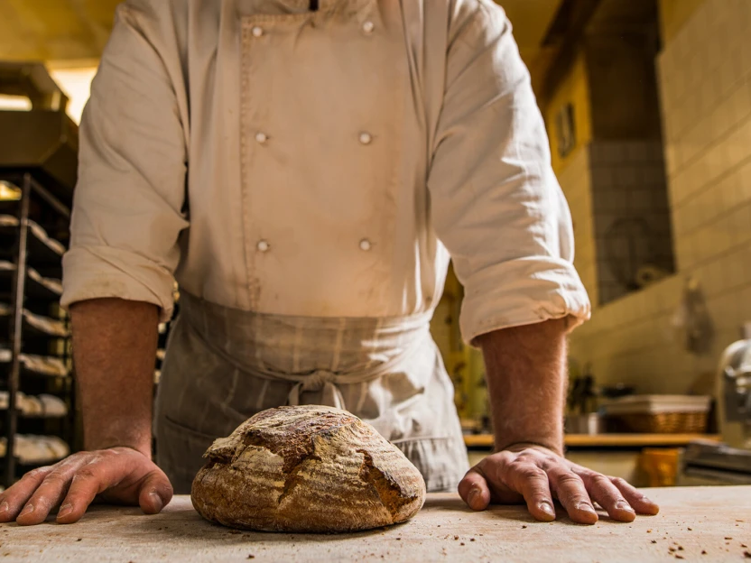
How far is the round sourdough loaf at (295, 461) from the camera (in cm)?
71.9
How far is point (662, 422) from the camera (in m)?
3.039
